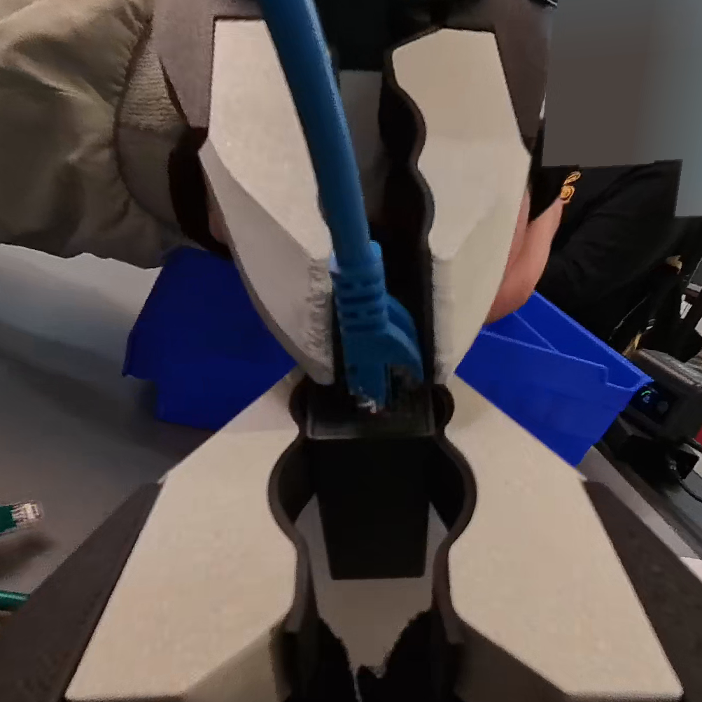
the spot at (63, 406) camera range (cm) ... 30.5
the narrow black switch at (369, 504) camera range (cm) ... 10.8
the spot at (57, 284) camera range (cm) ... 45.3
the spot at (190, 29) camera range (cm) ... 14.2
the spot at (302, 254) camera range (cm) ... 10.5
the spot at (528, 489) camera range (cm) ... 8.9
